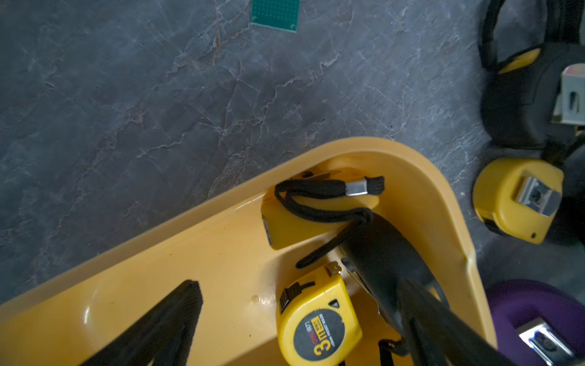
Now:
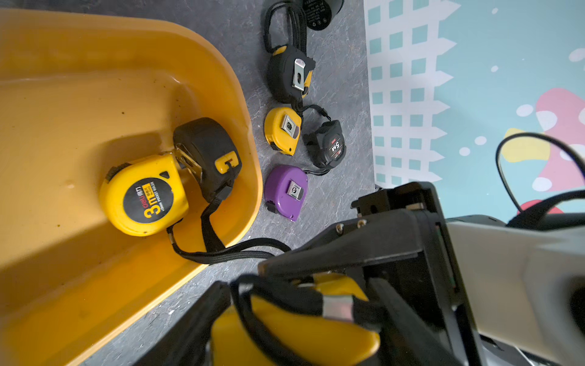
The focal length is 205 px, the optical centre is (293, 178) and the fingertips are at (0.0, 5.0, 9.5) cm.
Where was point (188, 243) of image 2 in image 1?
out of view
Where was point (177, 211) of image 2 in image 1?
[349, 345]
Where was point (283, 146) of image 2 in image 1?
[518, 230]
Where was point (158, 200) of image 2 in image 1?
[328, 334]
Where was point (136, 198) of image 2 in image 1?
[306, 334]
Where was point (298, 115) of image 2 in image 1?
[556, 169]
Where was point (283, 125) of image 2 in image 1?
[523, 196]
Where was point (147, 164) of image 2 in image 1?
[316, 293]
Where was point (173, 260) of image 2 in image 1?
out of view
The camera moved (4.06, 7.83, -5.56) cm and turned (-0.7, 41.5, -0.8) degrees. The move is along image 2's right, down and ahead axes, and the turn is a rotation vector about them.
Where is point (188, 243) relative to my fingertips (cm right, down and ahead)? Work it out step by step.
Match in image 1: out of view, so can't triangulate
Depth by eye ≈ 19.8 cm
Right of the camera ≈ -10.3 cm
Down from the camera ≈ 5.9 cm
Offset = (right, down, depth) − fingertips = (-10.3, 5.9, 19.8) − (0.0, 5.0, 9.5) = (-10.3, 0.9, 10.3) cm
Is that point where the fingertips would close? no
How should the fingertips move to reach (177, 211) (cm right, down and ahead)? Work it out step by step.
Match in image 1: (349, 345)
Lens distortion: small
With the camera's turn undone = (349, 345) rotated by (0.7, -41.5, 0.8) degrees = (190, 354)
Shift in y = 354 − 211 = 143 px
Pixels from centre = 354 − 178 = 176 px
Depth = (focal length × move down − pixels from centre × move ahead) ÷ shift = (205 × 7.83 − 176 × (-5.56)) ÷ 143 = (1605.15 − (-978.56)) ÷ 143 = 2583.71 ÷ 143 = 18.1 cm
Right of the camera = (x − centre x) × depth ÷ focal length = (177 − 293) × 18.1 ÷ 205 = -10.2 cm
Down from the camera = (y − centre y) × depth ÷ focal length = (211 − 178) × 18.1 ÷ 205 = 2.9 cm
Offset = (right, down, depth) − fingertips = (-10.2, 2.9, 18.1) − (0.0, 5.0, 9.5) = (-10.2, -2.1, 8.6) cm
Is that point where the fingertips would close? no
